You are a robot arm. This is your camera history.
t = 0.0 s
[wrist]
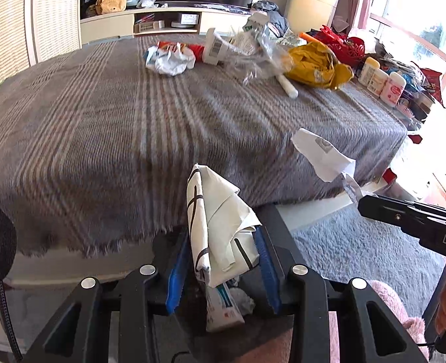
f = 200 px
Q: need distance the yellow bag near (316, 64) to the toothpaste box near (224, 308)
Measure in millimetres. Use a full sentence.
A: The real-world distance between the yellow bag near (316, 64) and the toothpaste box near (224, 308) is approximately 445 mm.
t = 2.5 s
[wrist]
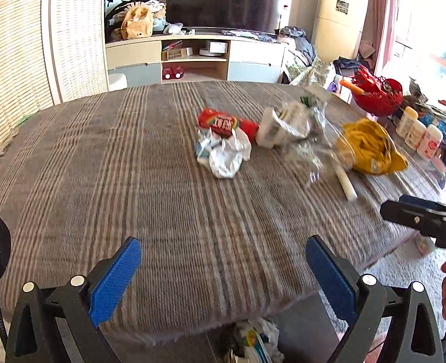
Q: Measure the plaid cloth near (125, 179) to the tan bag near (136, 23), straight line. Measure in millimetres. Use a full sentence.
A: The 3D distance between the plaid cloth near (125, 179) and the tan bag near (136, 23) comes to 1447 mm.
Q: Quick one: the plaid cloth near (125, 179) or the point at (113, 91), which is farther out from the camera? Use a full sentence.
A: Comparing how far the point at (113, 91) and the plaid cloth near (125, 179) are from the camera, the farther is the point at (113, 91).
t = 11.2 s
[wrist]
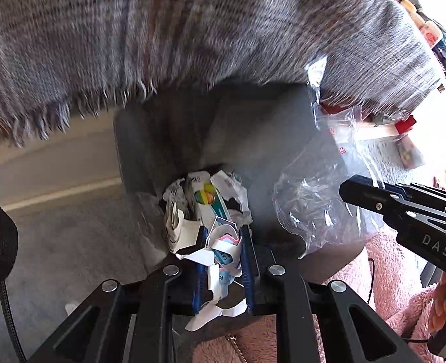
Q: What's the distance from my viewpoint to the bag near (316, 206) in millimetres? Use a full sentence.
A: The distance between the lens and the bag near (316, 206) is 158 mm.
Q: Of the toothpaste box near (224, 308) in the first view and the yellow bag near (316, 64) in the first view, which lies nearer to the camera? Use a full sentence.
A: Of the toothpaste box near (224, 308) in the first view and the yellow bag near (316, 64) in the first view, the one in front from the camera's view is the yellow bag.
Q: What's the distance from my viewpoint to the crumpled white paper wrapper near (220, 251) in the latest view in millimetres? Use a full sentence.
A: Looking through the camera, the crumpled white paper wrapper near (220, 251) in the latest view is about 100 mm away.
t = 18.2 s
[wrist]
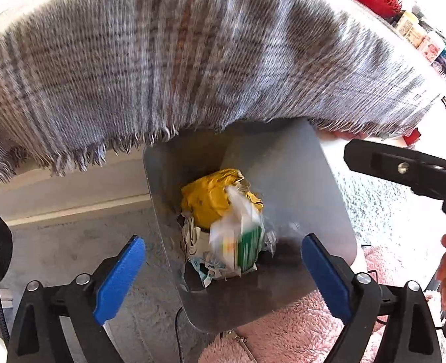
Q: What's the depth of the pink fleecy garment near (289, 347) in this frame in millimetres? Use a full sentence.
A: The camera sees the pink fleecy garment near (289, 347) at a depth of 170 mm.
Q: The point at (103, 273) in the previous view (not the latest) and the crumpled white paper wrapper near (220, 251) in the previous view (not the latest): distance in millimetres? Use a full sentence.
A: The estimated distance from the crumpled white paper wrapper near (220, 251) in the previous view (not the latest) to the point at (103, 273) in the previous view (not the latest) is 301 mm.
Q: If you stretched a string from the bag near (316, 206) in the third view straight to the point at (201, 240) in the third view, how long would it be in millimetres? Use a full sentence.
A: Going straight from the bag near (316, 206) in the third view to the point at (201, 240) in the third view covers 106 mm.
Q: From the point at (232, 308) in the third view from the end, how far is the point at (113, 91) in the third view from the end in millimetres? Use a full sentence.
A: Between the point at (232, 308) in the third view from the end and the point at (113, 91) in the third view from the end, the distance is 547 mm.
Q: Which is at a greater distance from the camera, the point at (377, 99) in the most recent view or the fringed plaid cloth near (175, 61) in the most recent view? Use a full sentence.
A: Between the point at (377, 99) in the most recent view and the fringed plaid cloth near (175, 61) in the most recent view, the more distant from the lens is the point at (377, 99) in the most recent view.
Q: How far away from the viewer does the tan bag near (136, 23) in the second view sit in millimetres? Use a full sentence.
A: The depth of the tan bag near (136, 23) in the second view is 1011 mm.
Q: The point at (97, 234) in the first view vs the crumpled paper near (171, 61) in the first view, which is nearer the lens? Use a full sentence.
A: The point at (97, 234) in the first view and the crumpled paper near (171, 61) in the first view differ in depth, and the closer of them is the point at (97, 234) in the first view.
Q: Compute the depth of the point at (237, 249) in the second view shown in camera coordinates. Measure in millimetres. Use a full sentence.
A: The point at (237, 249) in the second view shown is at a depth of 177 mm.
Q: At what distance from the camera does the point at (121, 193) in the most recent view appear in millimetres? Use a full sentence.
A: The range from the camera to the point at (121, 193) in the most recent view is 321 mm.
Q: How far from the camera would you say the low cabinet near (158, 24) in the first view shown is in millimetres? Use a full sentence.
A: Measured from the camera, the low cabinet near (158, 24) in the first view shown is 1186 mm away.
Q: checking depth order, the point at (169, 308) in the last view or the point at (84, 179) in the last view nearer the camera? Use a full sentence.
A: Out of the point at (169, 308) in the last view and the point at (84, 179) in the last view, closest to the camera is the point at (84, 179) in the last view.
